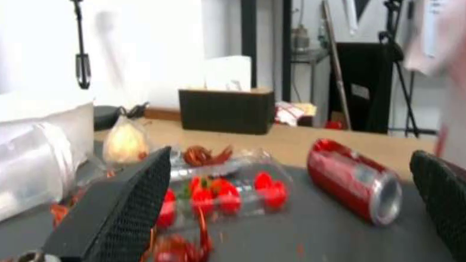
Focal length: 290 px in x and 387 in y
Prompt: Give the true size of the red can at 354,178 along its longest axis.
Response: Approximately 14.7 centimetres.

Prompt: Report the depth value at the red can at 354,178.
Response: Depth: 38.2 centimetres.

